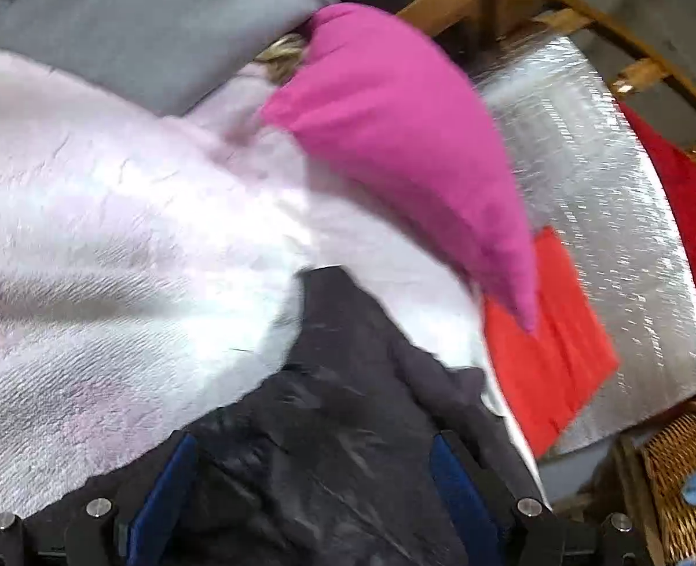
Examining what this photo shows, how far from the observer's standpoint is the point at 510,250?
0.341 metres

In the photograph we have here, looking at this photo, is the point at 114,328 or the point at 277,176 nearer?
the point at 114,328

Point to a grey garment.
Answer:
(149, 19)

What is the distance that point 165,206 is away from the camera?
193 mm

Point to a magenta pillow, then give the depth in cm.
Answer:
(404, 146), 24.7 cm

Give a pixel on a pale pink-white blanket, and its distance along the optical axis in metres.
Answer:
[22,245], 0.105 metres

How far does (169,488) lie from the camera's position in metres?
0.073

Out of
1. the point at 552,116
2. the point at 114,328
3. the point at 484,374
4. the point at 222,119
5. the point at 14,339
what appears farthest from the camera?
the point at 552,116

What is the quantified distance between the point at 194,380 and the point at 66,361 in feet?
0.193

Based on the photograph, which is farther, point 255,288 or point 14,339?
point 255,288

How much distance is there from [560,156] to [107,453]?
2.827 feet

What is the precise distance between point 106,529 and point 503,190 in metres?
0.357

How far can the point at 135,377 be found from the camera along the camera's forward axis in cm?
12.0

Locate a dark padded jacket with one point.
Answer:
(329,465)

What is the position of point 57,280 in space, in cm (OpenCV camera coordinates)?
(-12.1, -0.6, 11.2)

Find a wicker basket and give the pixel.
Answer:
(688,482)

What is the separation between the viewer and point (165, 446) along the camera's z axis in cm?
8.4

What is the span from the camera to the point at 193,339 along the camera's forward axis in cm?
15.5

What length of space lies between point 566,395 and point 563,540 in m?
0.740

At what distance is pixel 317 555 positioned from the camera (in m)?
0.104

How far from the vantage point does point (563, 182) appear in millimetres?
664

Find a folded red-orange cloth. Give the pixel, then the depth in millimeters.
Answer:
[549, 349], 630 millimeters

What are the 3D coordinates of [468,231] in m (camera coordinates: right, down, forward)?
(0.114, -0.051, 0.319)
